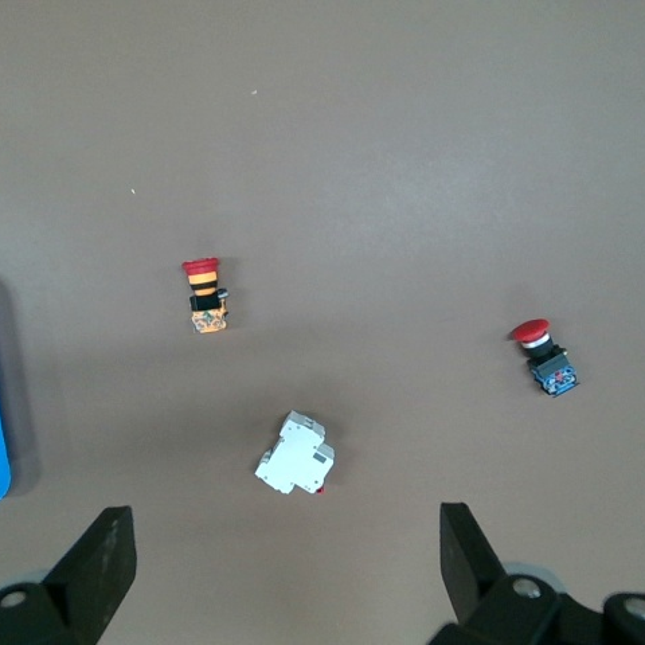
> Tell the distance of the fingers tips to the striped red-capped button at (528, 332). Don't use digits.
forty-four centimetres
